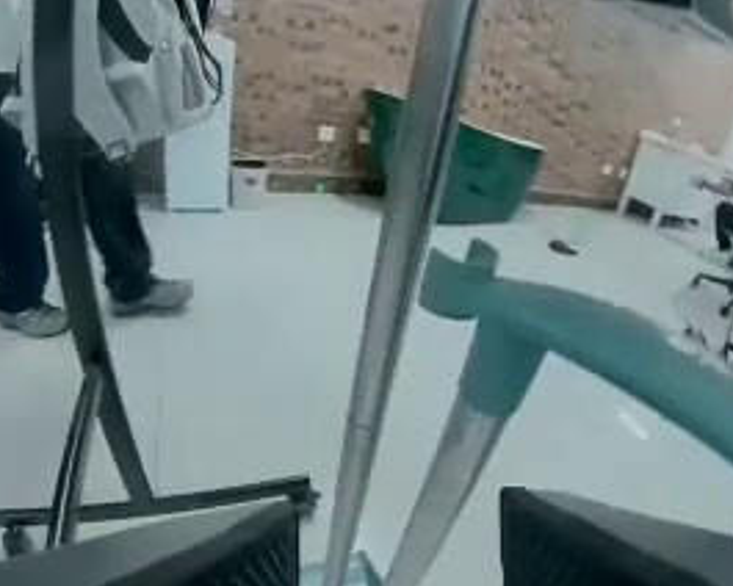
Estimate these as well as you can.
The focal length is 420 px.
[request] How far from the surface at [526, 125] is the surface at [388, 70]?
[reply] 3.6 ft
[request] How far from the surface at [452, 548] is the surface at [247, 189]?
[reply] 5.9 ft
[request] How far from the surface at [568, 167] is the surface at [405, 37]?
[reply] 5.5 ft
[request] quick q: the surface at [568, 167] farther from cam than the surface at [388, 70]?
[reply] yes
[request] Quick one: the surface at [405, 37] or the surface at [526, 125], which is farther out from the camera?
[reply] the surface at [526, 125]
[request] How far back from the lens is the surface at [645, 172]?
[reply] 10.3 ft
